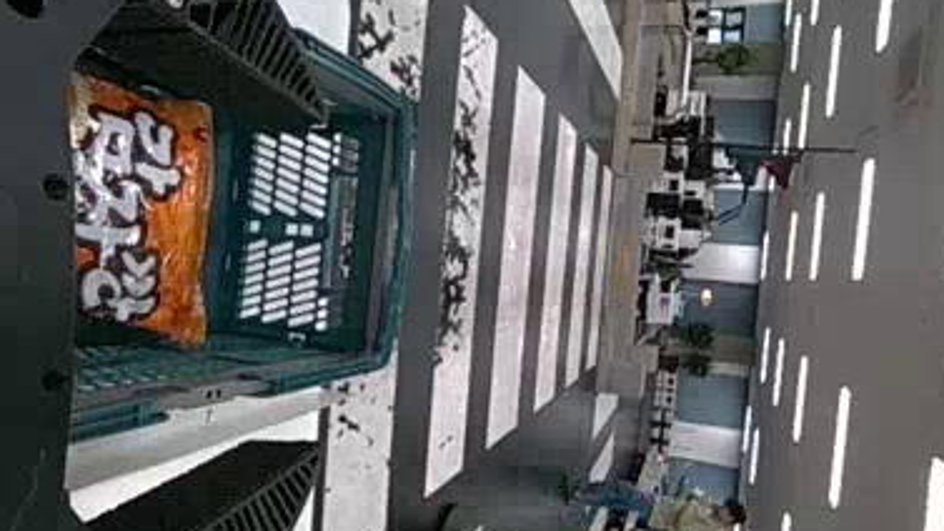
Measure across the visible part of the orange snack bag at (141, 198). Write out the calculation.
Actual size ≈ 13.7 cm
Endpoints: (141, 96), (141, 326)
Size in the image = 326 − 96 = 230 px
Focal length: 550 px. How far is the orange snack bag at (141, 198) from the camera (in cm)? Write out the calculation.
Depth = focal length × actual size ÷ size in the image = 550 × 13.7 ÷ 230 = 32.8 cm
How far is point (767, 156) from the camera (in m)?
5.843
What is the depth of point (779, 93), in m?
13.415
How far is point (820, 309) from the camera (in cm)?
734.7
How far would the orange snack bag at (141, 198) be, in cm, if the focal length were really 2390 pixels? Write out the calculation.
Depth = focal length × actual size ÷ size in the image = 2390 × 13.7 ÷ 230 = 142.4 cm
